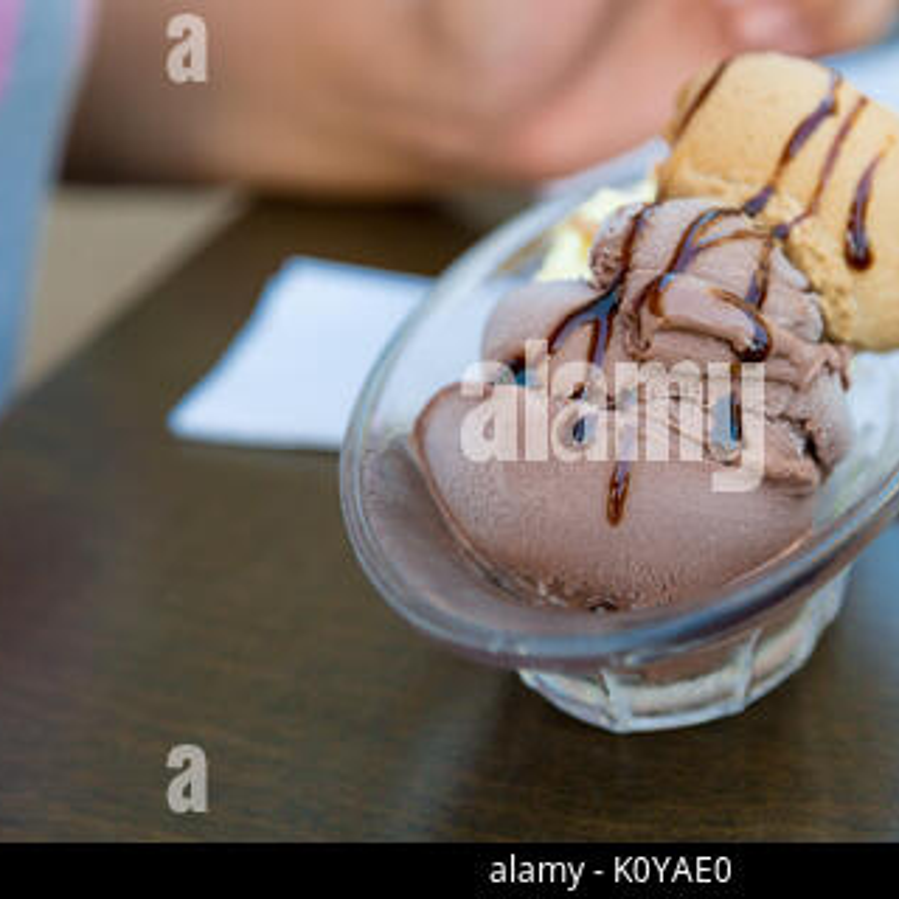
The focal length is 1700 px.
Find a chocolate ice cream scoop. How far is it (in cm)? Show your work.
Location: (647, 414)
Edge pixels: (478, 554), (804, 279)
Apparent size = sqrt((804 - 478)**2 + (554 - 279)**2) = 426 px
True size ~ 8.3 cm
Depth = focal length * true size / apparent size = 1700 * 8.3 / 426 = 33.1 cm
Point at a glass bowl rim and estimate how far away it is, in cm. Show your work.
Location: (633, 622)
Edge pixels: (341, 481), (875, 532)
Apparent size = sqrt((875 - 341)**2 + (532 - 481)**2) = 536 px
True size ~ 9.7 cm
Depth = focal length * true size / apparent size = 1700 * 9.7 / 536 = 30.8 cm
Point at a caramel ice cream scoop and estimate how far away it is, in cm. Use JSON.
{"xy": [830, 192], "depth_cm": 35.1}
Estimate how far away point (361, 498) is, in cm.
33.5
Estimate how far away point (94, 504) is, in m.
0.42
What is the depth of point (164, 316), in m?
0.50
